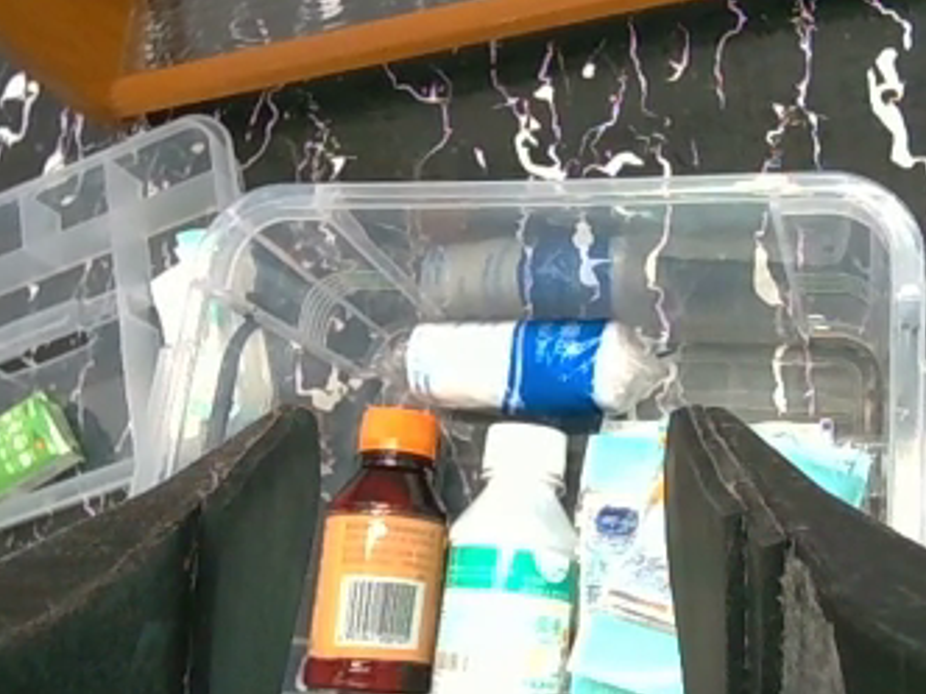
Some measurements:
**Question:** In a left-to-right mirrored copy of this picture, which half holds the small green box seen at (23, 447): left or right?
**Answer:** right

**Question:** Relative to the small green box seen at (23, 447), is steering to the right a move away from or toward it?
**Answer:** away from

